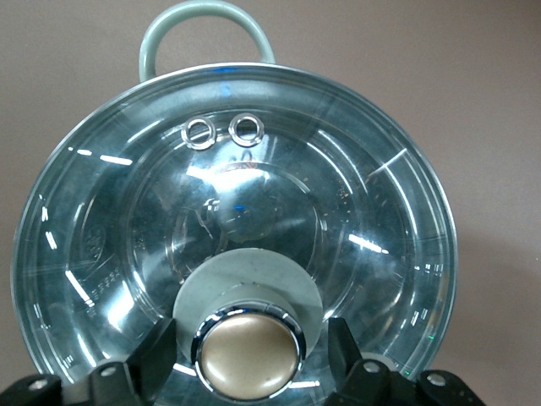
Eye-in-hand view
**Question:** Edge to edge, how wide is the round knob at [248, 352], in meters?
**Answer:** 0.04

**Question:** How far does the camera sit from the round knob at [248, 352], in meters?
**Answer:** 0.13

